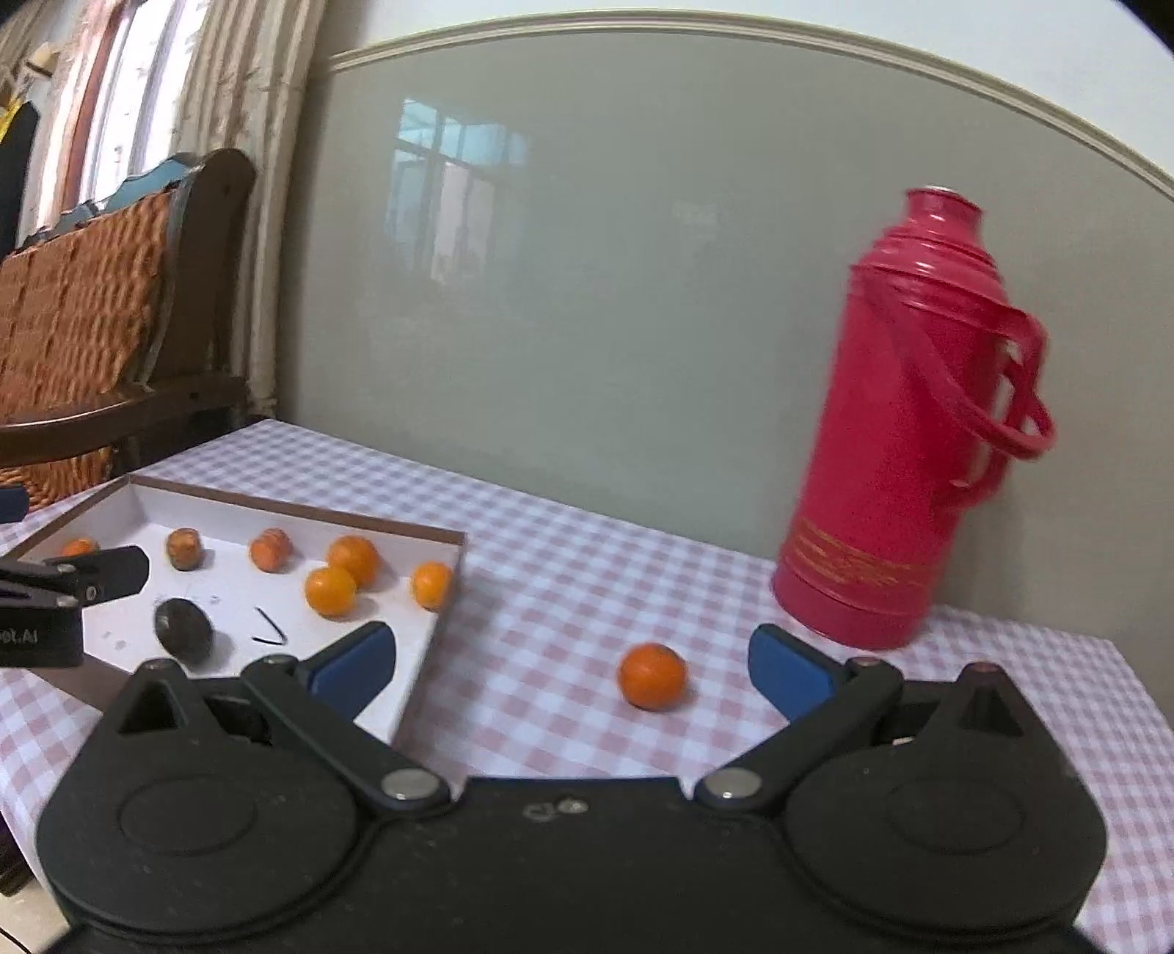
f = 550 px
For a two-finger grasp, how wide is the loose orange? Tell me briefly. Best guess: 44 millimeters.
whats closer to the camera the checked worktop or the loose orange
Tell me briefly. It's the loose orange.
